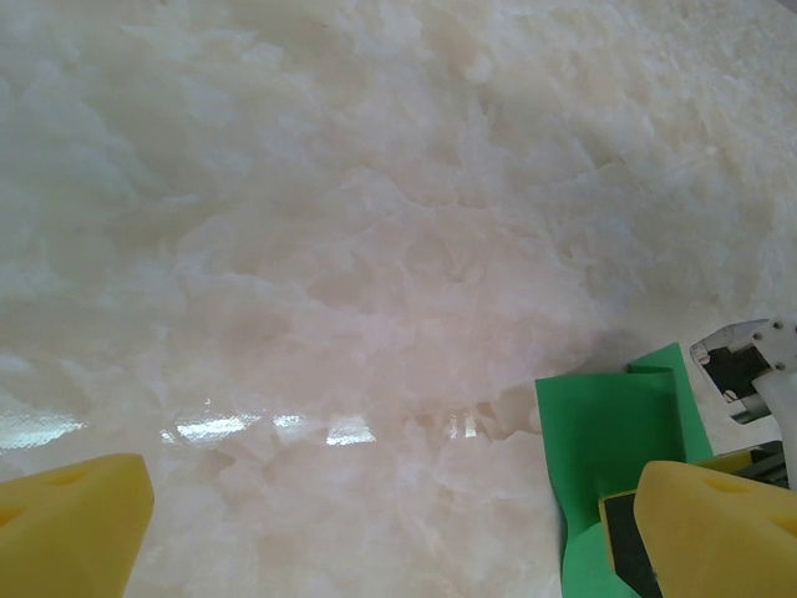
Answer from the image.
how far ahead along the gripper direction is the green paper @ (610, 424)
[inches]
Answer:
The green paper @ (610, 424) is 6.4 inches ahead.
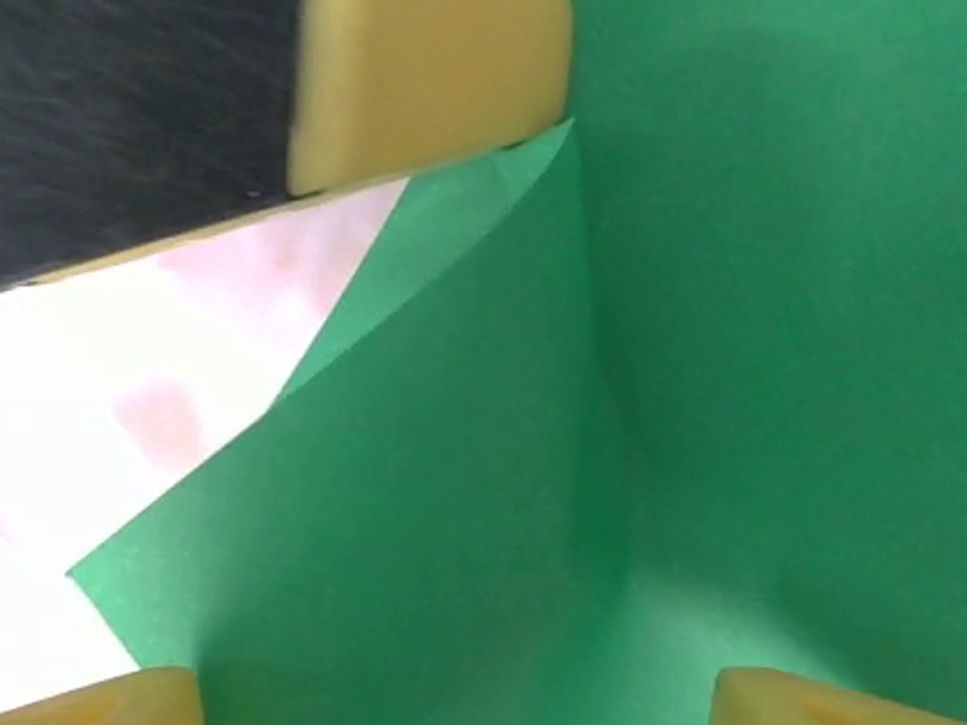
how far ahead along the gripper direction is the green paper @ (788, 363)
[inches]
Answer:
The green paper @ (788, 363) is 0.9 inches ahead.
